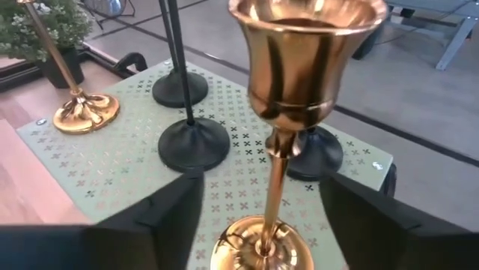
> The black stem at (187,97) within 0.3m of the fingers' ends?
Yes
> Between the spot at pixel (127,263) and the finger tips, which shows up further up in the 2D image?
The finger tips
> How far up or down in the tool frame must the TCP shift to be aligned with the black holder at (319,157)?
Down 0.034m
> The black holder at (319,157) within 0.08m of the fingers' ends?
No
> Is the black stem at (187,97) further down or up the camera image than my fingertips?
Up
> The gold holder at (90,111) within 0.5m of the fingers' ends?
Yes
